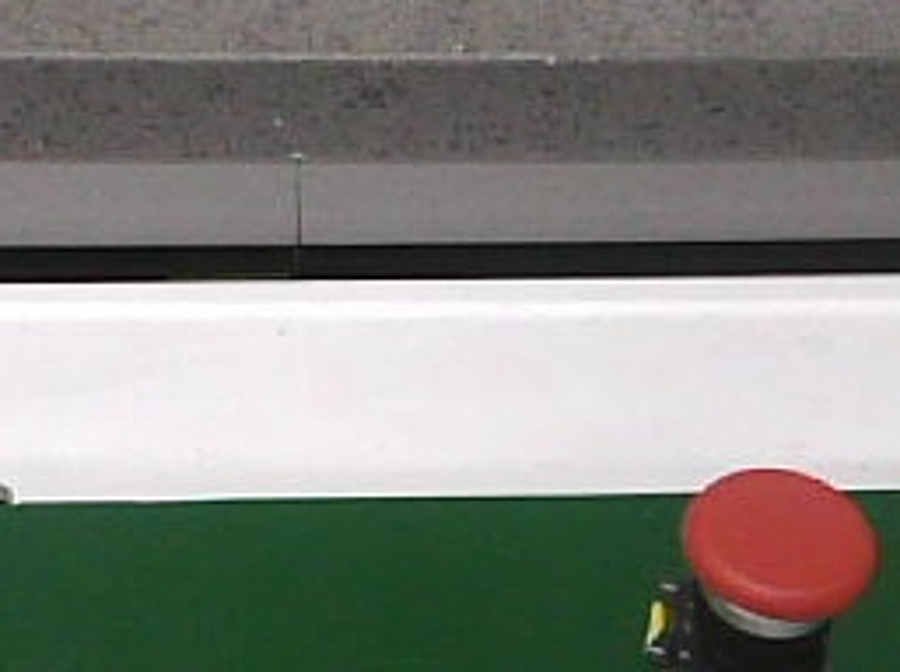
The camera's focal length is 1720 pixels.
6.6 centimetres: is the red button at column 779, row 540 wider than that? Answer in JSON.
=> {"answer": false}
